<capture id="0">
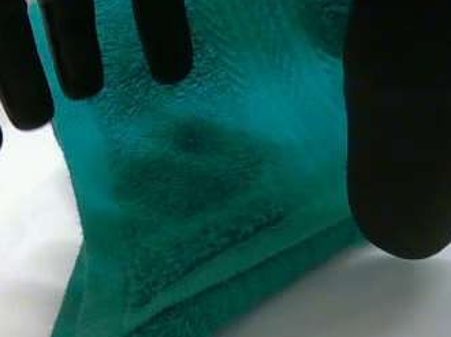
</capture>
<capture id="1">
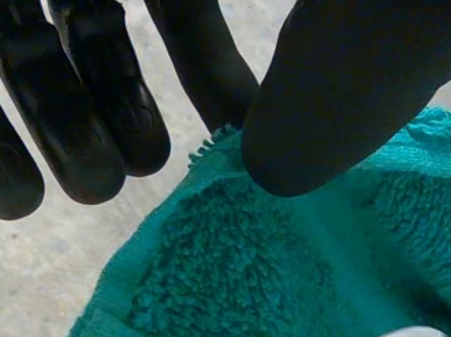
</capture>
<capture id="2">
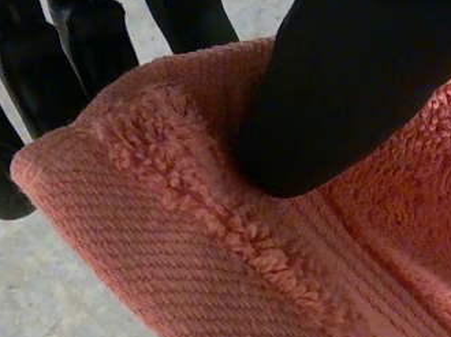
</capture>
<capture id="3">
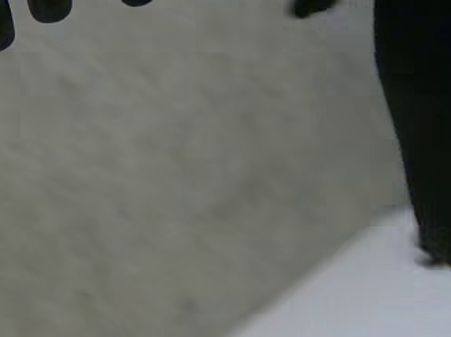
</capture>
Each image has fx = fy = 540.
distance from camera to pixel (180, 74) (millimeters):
770
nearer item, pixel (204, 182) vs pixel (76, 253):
pixel (76, 253)
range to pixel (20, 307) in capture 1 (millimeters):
596
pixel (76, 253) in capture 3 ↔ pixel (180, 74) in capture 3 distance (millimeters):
298
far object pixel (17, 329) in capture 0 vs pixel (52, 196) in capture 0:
pixel (52, 196) in capture 0
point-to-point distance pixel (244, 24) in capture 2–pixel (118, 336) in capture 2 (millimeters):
457
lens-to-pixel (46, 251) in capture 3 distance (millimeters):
606
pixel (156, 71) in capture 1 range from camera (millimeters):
734
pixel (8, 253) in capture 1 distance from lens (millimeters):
606
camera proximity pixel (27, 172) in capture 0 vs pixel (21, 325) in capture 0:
pixel (21, 325) in capture 0
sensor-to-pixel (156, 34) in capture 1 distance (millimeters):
745
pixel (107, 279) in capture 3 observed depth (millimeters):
639
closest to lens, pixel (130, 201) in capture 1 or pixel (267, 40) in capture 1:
pixel (130, 201) in capture 1
